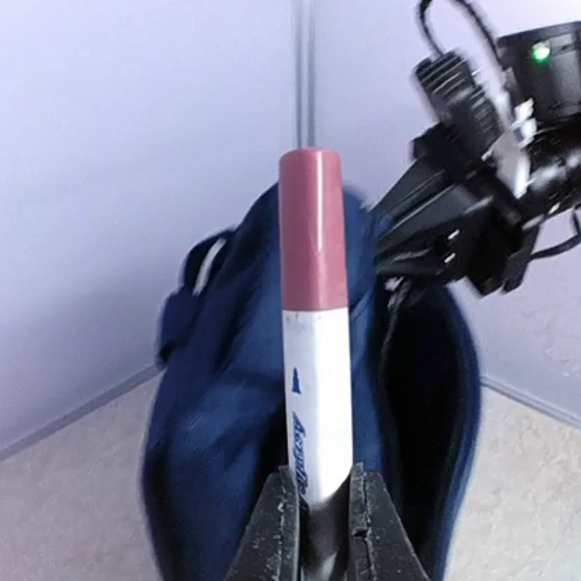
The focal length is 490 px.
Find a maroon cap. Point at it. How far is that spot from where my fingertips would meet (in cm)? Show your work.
Where the fingertips would meet: at (318, 489), depth ~ 9.4 cm
Maroon cap: at (313, 208), depth ~ 8.9 cm
Ahead = object depth - fingertip depth = 8.9 - 9.4 = -0.5 cm
Right of the fingertips ~ -0.1 cm
Down from the fingertips ~ -5.8 cm
Distance = sqrt(ahead**2 + right**2 + down**2) = sqrt((-0.5)**2 + (-0.1)**2 + (-5.8)**2) = 5.8 cm
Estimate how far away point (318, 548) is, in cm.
8.2
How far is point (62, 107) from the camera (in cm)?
52.8
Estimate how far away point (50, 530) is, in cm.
46.5
